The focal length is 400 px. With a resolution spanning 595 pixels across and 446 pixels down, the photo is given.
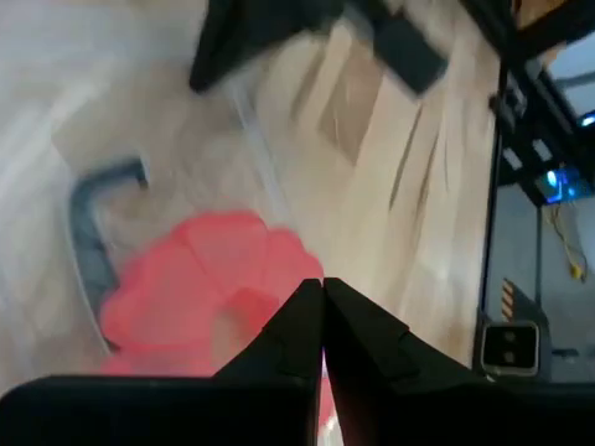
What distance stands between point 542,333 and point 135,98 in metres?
0.36

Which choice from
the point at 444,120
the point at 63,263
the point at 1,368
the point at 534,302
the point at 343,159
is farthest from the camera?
the point at 534,302

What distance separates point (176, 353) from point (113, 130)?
116mm

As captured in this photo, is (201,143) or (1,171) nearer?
(1,171)

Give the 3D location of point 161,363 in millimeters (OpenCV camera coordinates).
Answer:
(-64, 66, 183)

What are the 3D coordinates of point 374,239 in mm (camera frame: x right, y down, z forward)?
(59, 13, 315)

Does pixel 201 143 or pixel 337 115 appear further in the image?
pixel 337 115

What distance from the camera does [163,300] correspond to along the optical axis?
0.19 metres

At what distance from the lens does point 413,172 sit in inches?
14.81

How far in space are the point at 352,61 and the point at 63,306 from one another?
11.88 inches

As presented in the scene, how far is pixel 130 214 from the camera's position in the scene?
19.5cm

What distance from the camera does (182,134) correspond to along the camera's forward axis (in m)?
0.23

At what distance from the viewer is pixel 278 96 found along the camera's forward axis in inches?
11.21

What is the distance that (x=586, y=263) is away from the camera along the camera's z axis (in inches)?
112.73

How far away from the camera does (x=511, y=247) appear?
215.7 centimetres

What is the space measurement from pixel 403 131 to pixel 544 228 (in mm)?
2566

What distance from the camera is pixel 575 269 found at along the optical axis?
2678 mm

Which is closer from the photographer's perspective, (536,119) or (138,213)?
(138,213)

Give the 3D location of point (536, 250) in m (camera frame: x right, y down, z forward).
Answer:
(1.355, 0.159, 2.360)

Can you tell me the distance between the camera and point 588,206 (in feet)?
9.63

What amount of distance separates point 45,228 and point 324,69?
0.24 metres

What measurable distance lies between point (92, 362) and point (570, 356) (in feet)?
8.45

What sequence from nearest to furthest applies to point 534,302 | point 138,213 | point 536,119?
1. point 138,213
2. point 536,119
3. point 534,302
